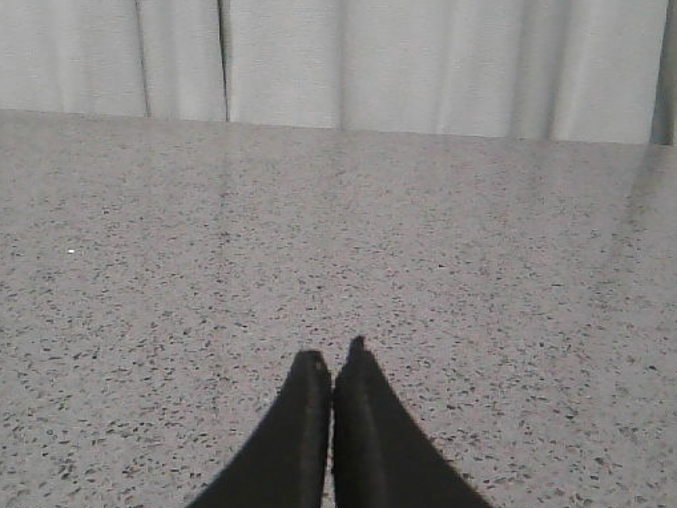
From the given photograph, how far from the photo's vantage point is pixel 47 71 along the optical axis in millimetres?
548

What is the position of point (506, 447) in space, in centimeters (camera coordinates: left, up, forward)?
(-6.0, -6.9, 24.1)

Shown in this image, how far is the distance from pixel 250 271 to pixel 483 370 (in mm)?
130

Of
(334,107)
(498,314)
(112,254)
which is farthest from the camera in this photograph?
(334,107)

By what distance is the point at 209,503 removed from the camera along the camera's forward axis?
0.233 feet

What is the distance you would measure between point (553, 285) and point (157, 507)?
23.0 cm

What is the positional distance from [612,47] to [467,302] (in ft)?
1.152

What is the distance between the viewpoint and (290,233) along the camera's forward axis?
0.388 meters

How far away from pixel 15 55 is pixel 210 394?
16.74 inches

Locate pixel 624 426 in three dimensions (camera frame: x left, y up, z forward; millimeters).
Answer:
(-108, -65, 255)

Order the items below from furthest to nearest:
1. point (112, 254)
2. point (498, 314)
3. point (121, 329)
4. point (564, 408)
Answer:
point (112, 254) > point (498, 314) > point (121, 329) > point (564, 408)

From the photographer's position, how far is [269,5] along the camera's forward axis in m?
0.526

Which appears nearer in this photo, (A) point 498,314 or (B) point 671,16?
(A) point 498,314

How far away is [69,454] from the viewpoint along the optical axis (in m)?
0.225

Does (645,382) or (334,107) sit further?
(334,107)

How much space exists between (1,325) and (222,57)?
0.329 meters

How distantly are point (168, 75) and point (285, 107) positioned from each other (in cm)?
10.3

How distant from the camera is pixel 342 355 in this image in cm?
28.2

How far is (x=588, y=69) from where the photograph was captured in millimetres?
567

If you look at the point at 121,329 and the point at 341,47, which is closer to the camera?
the point at 121,329

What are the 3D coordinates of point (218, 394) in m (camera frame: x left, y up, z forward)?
(0.046, -0.054, 0.256)

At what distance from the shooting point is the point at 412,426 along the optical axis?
8.9 centimetres

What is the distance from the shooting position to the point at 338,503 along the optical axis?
0.108m
